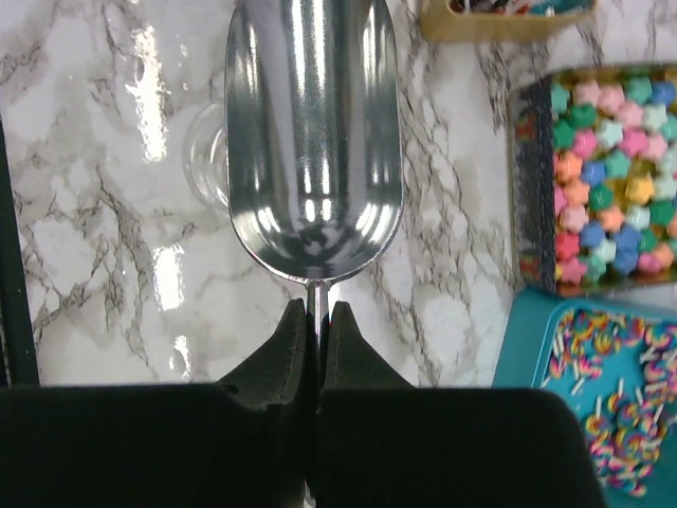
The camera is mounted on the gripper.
distance camera to the point at 345,326 (cm):
11.6
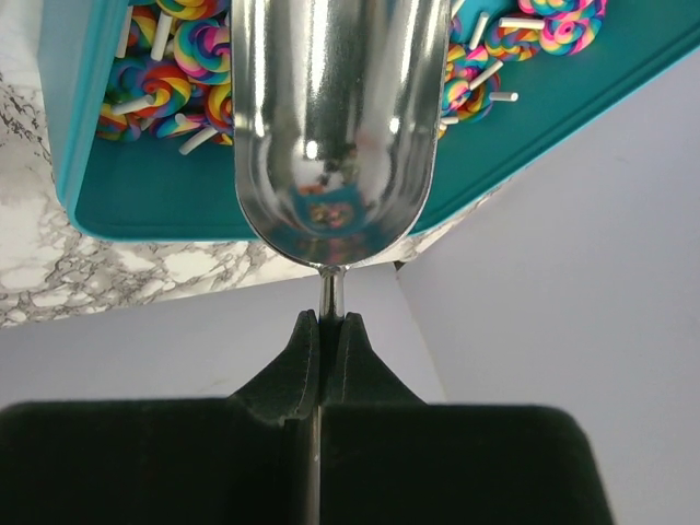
distance camera to the point at 375,48 (cm):
10.3
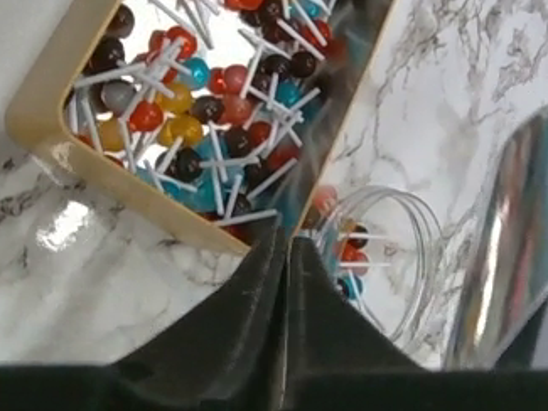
distance camera to the point at 322,86 (cm):
32.5
